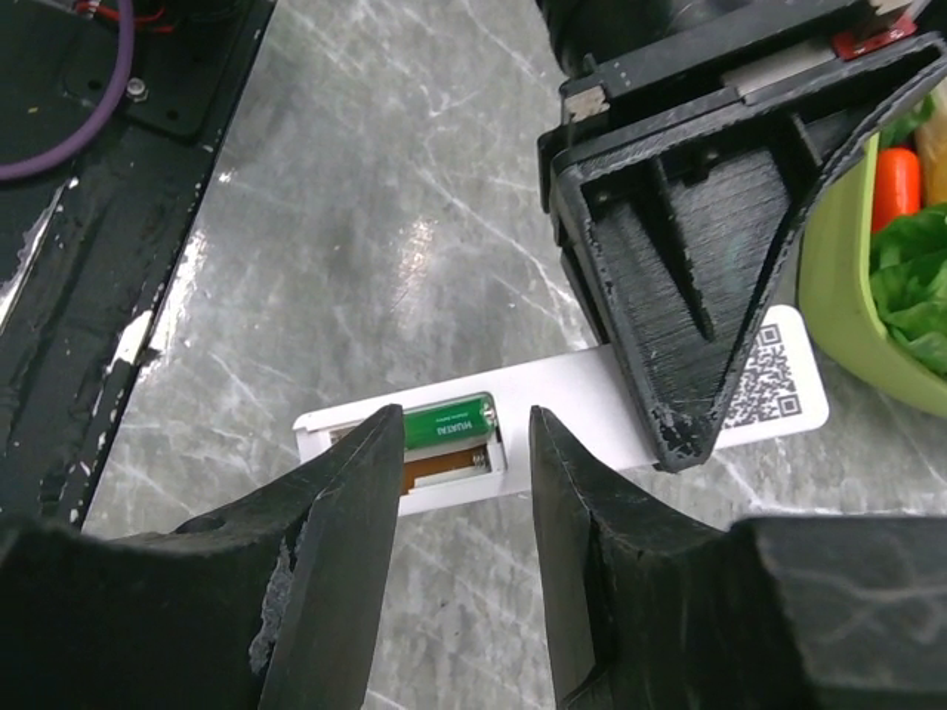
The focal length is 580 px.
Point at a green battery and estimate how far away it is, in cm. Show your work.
Position in the image: (471, 417)
Endpoints: (445, 404), (452, 441)
Apparent size = sqrt((452 - 445)^2 + (441 - 404)^2) = 38 px
Actual size: about 1.1 cm
Depth = focal length * actual size / apparent size = 580 * 1.1 / 38 = 16.8 cm
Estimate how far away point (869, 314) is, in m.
0.427
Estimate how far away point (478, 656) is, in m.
0.352
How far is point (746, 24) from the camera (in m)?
0.142
